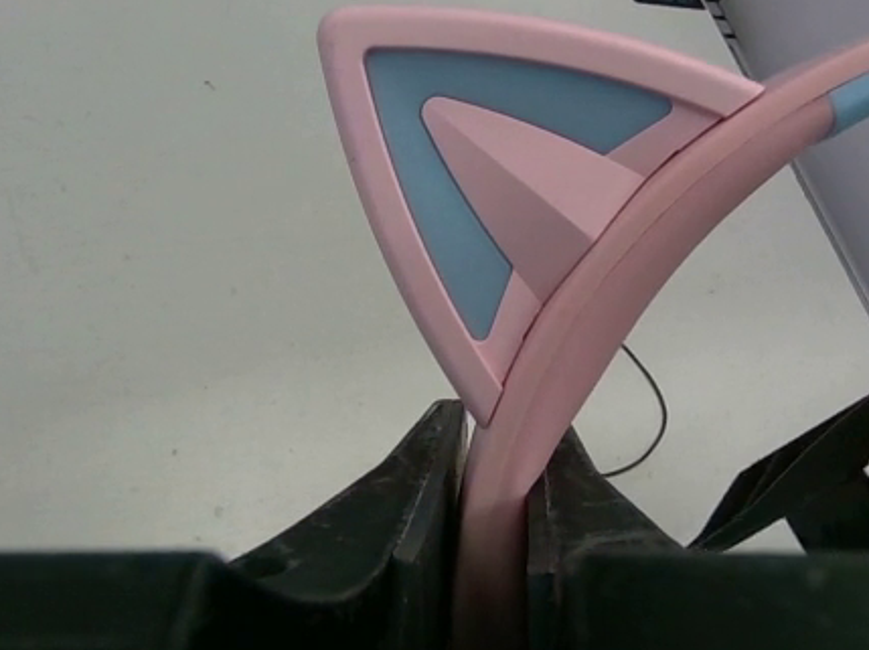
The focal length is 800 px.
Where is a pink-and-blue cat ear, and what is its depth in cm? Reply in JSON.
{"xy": [497, 132], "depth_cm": 9.6}
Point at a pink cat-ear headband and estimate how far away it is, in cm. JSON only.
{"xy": [541, 167], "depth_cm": 9.7}
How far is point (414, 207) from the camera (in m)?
0.097
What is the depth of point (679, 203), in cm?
9.7
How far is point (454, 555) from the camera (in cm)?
11.5
